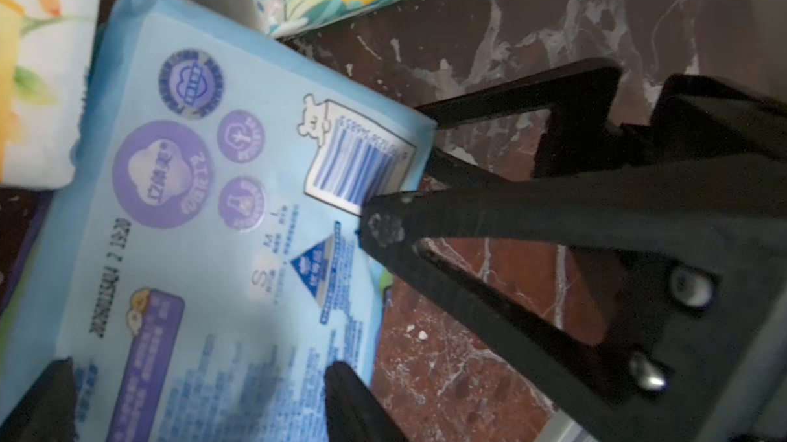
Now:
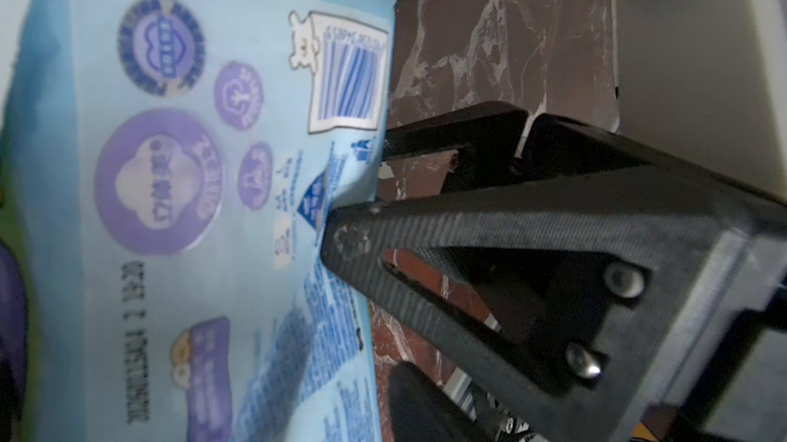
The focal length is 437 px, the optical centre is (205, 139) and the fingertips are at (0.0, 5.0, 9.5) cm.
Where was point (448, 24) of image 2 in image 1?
out of view
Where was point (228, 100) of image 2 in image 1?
[230, 135]
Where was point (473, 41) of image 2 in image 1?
[571, 11]
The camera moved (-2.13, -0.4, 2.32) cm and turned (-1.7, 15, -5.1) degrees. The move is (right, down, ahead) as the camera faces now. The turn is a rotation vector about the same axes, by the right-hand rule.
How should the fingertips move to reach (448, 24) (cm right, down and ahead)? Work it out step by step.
Match in image 1: out of view, so can't triangulate
Depth ≈ 23.9 cm
Right of the camera ≈ 13.3 cm
Down from the camera ≈ -5.9 cm
Offset = (right, down, depth) − fingertips = (13.3, -5.9, 23.9) − (0.0, 5.0, 9.5) = (13.3, -10.9, 14.4) cm
Is that point where the fingertips would close? no
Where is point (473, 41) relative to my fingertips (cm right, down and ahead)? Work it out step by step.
Match in image 1: (571, 11)
Lens distortion: small
Without the rotation = (571, 11) rotated by (1.7, -15, 5.1) degrees = (418, 42)
Disparity in x = 418 − 473 = -55 px
Pixels from centre = 418 − 205 = 213 px
Depth = (focal length × move right − pixels from centre × move ahead) / disparity = (437 × (-2.13) − 213 × 2.32) / (-55) = (-930.81 − 494.16) / (-55) = -1424.97 / (-55) = 25.9 cm
Right of the camera ≈ 16.0 cm
Down from the camera ≈ -5.4 cm
Offset = (right, down, depth) − fingertips = (16.0, -5.4, 25.9) − (0.0, 5.0, 9.5) = (16.0, -10.4, 16.4) cm
Is that point where the fingertips would close? no
